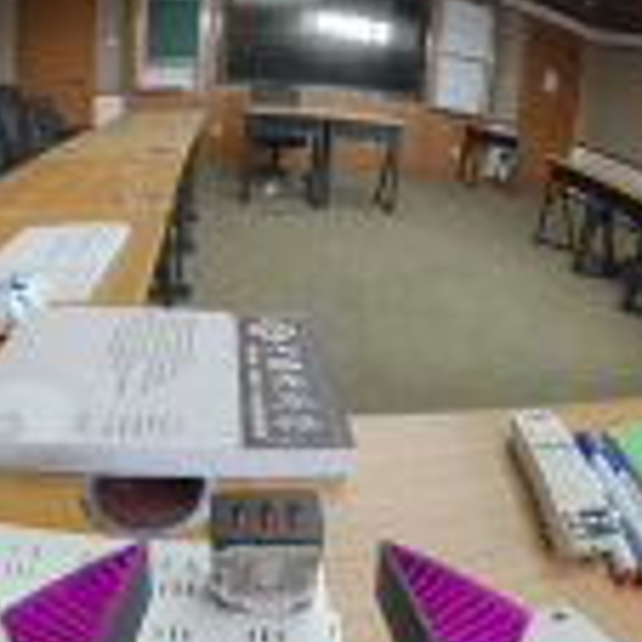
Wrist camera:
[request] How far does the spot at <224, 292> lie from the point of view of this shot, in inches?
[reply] 89.7
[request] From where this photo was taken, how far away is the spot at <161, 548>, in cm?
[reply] 22.3
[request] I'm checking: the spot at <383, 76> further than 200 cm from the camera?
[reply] yes
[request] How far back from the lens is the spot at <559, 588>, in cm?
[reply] 25.2
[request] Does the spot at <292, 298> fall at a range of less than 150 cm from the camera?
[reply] no
